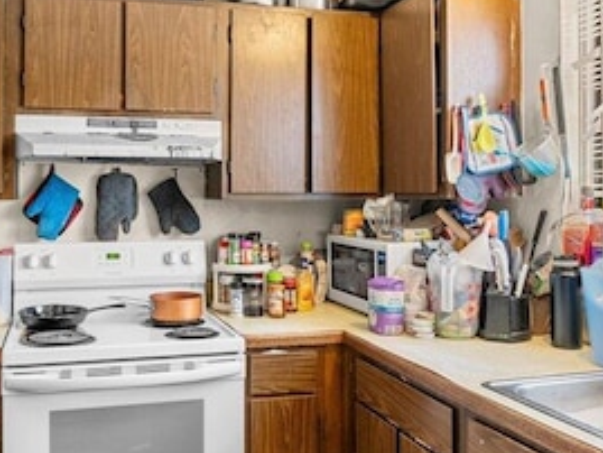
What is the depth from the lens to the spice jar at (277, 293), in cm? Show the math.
Edge pixels: (275, 269), (276, 317)
Actual size across the line of sight ~ 19.0 cm
Size in pixels = sqrt((276 - 275)**2 + (317 - 269)**2) = 48 px
Focal length ~ 630 px
Distance from the camera = focal length * actual size / size in pixels = 630 * 19.0 / 48 = 249.4 cm
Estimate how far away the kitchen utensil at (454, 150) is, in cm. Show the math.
Edge pixels: (453, 105), (453, 185)
Actual size across the line of sight ~ 28.0 cm
Size in pixels = 185 - 105 = 80 px
Distance from the camera = focal length * actual size / size in pixels = 630 * 28.0 / 80 = 220.5 cm
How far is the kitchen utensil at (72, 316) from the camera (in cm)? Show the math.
Edge pixels: (17, 312), (125, 308)
Actual size across the line of sight ~ 38.3 cm
Size in pixels = sqrt((125 - 17)**2 + (312 - 308)**2) = 108 px
Distance from the camera = focal length * actual size / size in pixels = 630 * 38.3 / 108 = 223.4 cm
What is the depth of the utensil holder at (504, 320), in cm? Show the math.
Edge pixels: (480, 316), (530, 316)
Actual size across the line of sight ~ 15.5 cm
Size in pixels = 530 - 480 = 50 px
Distance from the camera = focal length * actual size / size in pixels = 630 * 15.5 / 50 = 195.3 cm
